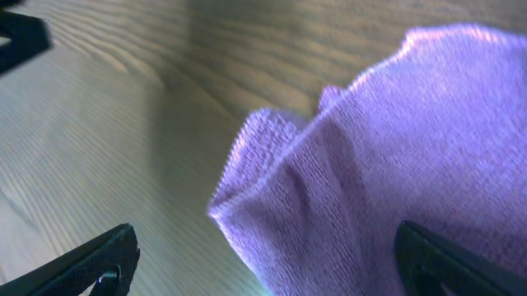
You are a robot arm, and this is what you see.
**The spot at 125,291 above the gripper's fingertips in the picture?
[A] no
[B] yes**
[A] no

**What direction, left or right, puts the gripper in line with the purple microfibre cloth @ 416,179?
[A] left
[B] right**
[B] right

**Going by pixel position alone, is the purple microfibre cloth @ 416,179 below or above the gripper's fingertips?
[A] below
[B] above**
[B] above

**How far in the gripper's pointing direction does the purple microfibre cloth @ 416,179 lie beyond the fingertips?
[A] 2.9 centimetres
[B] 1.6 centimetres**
[A] 2.9 centimetres

